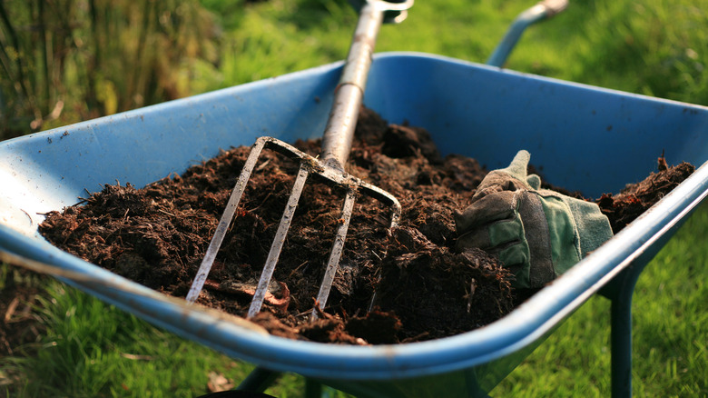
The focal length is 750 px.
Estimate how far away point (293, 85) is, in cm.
121.1
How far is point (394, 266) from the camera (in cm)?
83.1
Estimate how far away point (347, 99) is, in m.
1.140
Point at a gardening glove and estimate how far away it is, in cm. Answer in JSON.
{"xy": [529, 224], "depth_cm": 89.6}
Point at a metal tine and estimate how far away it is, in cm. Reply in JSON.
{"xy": [225, 219], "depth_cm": 86.1}
